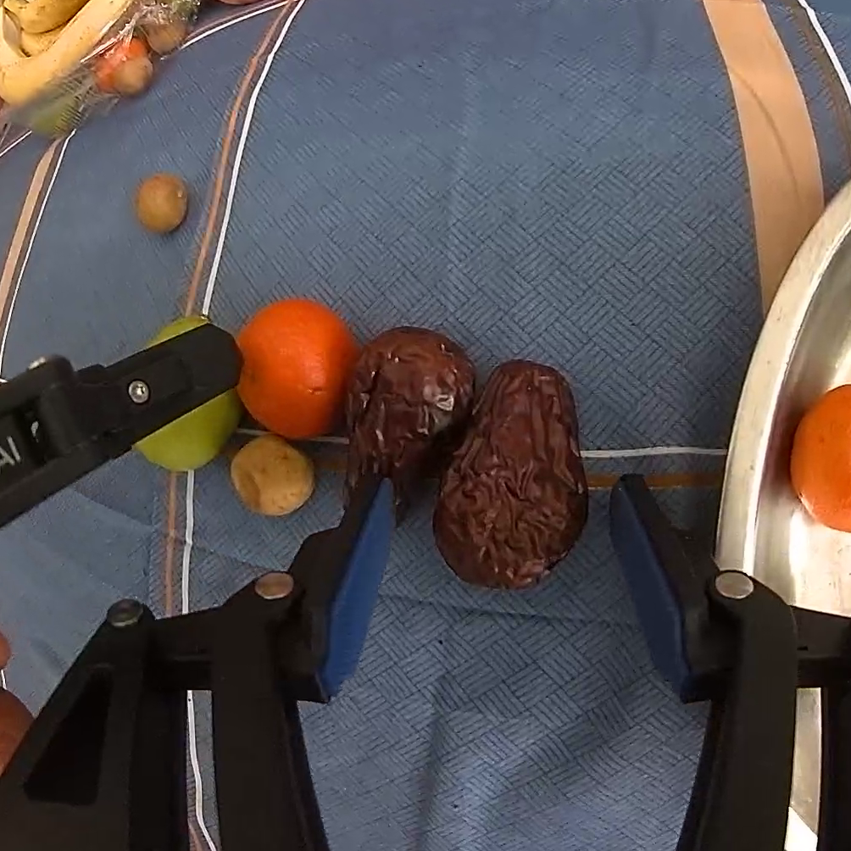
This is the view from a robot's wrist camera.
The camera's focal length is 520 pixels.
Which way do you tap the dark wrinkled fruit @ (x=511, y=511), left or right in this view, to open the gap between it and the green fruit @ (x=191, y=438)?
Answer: Right
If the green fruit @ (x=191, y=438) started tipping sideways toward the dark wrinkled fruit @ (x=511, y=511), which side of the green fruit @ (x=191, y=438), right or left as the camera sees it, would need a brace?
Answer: Right
